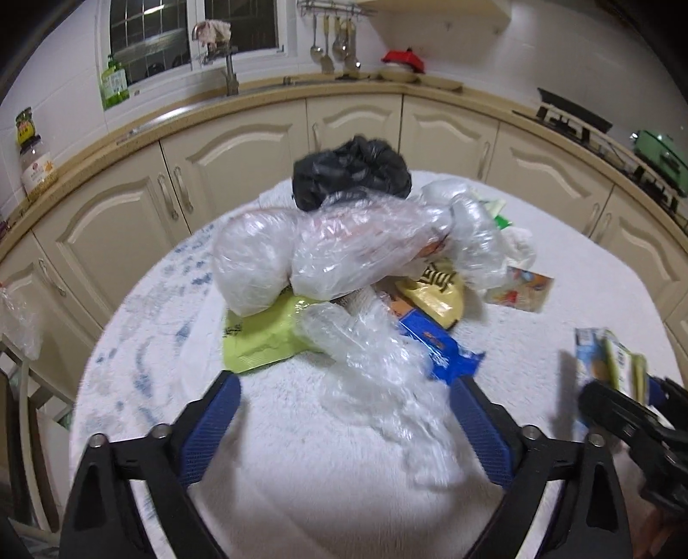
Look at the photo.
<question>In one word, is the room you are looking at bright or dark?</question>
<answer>Bright</answer>
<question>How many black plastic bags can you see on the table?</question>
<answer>There is one black plastic bag on the table.</answer>
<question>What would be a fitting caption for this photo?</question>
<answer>A pile of plastic bags and wrappers on a cloth-covered kitchen table.</answer>
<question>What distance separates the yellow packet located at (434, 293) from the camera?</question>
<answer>18.8 cm</answer>
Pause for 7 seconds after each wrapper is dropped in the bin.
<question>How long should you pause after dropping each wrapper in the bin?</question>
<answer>7 seconds</answer>
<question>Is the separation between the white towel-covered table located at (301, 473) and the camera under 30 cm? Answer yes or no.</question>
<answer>yes</answer>
